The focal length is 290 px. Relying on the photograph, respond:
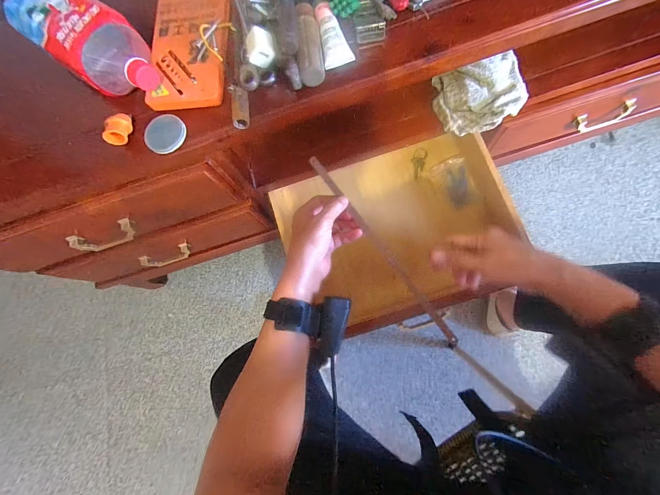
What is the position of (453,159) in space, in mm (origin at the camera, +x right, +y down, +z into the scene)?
(274, -197, 644)

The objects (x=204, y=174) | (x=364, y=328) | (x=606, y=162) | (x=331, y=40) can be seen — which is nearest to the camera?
(x=331, y=40)

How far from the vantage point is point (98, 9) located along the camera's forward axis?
345 mm

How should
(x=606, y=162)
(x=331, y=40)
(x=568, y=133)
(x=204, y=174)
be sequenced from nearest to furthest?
(x=331, y=40) → (x=204, y=174) → (x=568, y=133) → (x=606, y=162)

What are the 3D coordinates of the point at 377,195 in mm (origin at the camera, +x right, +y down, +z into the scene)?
(108, -118, 658)

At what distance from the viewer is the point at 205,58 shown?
37.6 cm

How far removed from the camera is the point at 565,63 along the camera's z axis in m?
0.54

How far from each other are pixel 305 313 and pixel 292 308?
0.02 m

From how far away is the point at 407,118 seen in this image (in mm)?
549

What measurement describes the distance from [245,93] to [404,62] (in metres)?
0.20

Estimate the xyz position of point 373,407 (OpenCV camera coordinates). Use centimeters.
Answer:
(11.5, 42.1, 76.2)

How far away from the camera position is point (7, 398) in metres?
0.85

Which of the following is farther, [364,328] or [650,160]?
[650,160]

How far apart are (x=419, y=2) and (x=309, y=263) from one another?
35.6 centimetres

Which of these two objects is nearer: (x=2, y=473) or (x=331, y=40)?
(x=331, y=40)

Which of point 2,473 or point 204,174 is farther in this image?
point 2,473

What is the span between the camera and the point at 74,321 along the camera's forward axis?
92.1 cm

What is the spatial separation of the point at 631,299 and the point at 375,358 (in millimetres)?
597

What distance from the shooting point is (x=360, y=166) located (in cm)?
65.7

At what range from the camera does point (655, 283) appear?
39.6 centimetres

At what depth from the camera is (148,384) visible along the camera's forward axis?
84.0cm

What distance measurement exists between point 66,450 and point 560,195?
156.5 cm

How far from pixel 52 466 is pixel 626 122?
1.76 m
